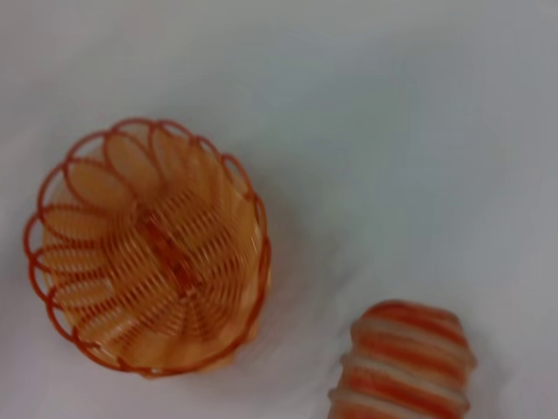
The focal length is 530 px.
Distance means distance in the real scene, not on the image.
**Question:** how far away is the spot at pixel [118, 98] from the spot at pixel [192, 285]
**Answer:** roughly 20.2 centimeters

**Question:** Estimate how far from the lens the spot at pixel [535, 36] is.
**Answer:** The spot at pixel [535, 36] sits about 37.0 centimeters away.

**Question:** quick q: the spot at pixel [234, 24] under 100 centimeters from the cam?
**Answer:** Yes.

